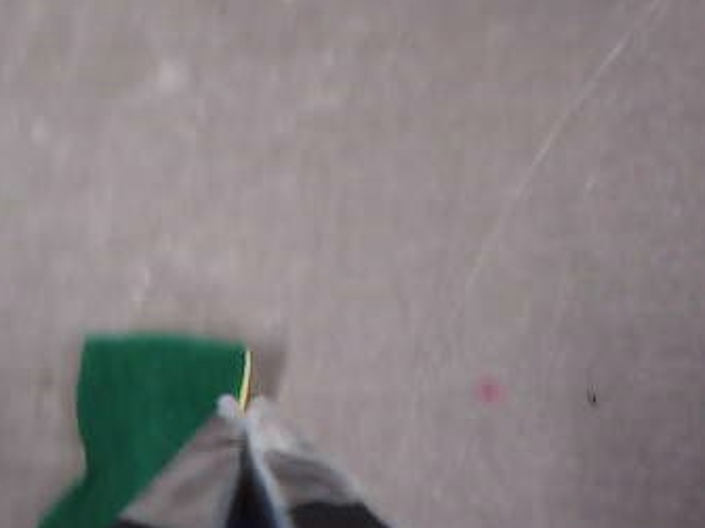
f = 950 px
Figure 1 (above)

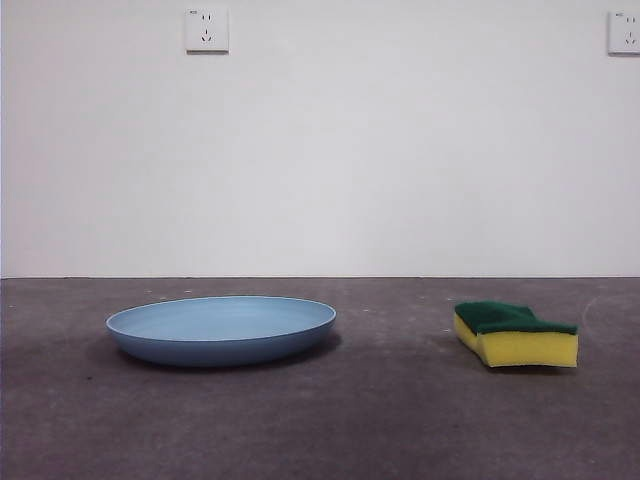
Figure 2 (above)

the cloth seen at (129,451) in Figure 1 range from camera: 340 millimetres
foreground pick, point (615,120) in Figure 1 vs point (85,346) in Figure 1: Point (85,346) in Figure 1
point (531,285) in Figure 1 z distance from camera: 396 millimetres
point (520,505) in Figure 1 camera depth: 346 millimetres
